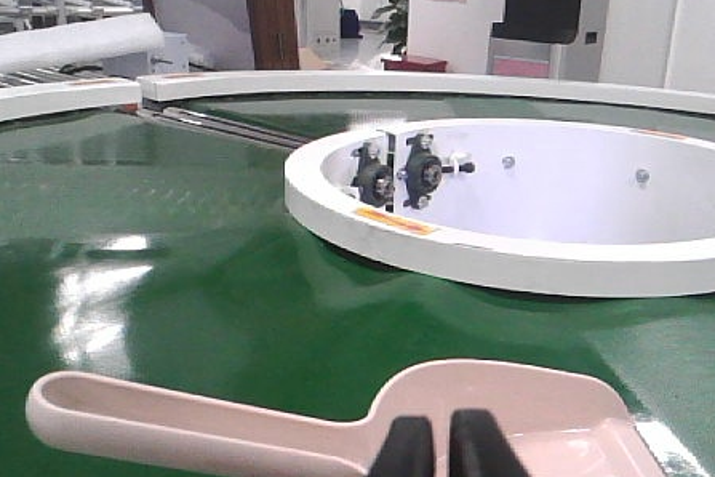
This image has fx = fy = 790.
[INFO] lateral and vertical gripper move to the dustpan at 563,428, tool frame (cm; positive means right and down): (7.5, 17.5)
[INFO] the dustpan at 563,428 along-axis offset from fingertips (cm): 27.6
